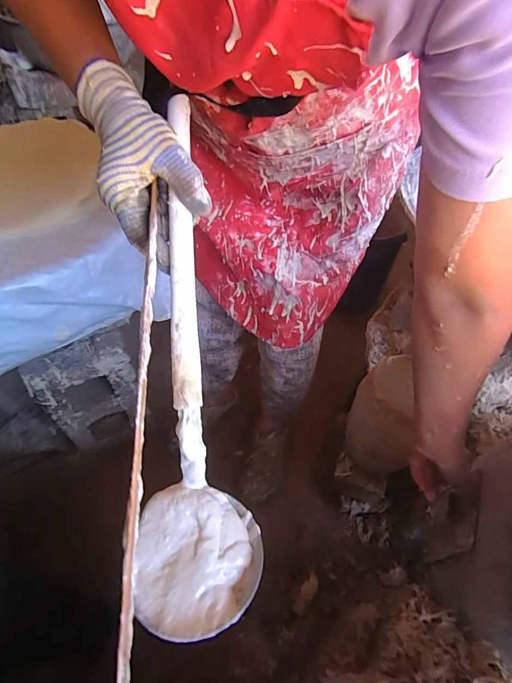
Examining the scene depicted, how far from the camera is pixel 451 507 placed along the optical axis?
0.55 metres

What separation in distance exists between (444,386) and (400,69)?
33.3 cm

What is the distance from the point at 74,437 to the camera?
92.2cm

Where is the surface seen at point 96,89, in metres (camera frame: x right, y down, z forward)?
(-0.132, -0.209, 0.320)

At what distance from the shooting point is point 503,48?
16.2 centimetres

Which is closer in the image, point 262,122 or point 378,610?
point 262,122

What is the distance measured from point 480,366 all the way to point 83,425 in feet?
2.75

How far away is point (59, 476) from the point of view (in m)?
1.01

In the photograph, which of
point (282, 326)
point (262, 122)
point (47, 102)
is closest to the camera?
point (262, 122)

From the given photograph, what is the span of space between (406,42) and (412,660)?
68.2cm

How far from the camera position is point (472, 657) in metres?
0.49

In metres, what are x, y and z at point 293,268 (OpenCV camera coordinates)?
(0.055, -0.107, 0.566)

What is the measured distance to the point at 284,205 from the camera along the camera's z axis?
568 mm

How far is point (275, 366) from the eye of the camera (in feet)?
2.33

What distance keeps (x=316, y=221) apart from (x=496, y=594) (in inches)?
19.86

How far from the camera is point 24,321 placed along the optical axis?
1.998 feet

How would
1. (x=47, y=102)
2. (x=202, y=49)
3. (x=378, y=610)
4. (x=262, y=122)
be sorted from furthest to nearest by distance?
(x=47, y=102) → (x=378, y=610) → (x=262, y=122) → (x=202, y=49)

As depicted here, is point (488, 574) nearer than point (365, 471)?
Yes

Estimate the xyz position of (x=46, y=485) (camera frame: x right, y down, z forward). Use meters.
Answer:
(-0.531, 0.363, 0.974)

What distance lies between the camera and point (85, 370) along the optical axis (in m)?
0.77

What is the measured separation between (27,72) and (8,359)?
55.12 inches

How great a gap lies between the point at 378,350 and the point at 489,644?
502mm

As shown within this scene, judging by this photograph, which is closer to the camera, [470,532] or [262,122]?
[262,122]
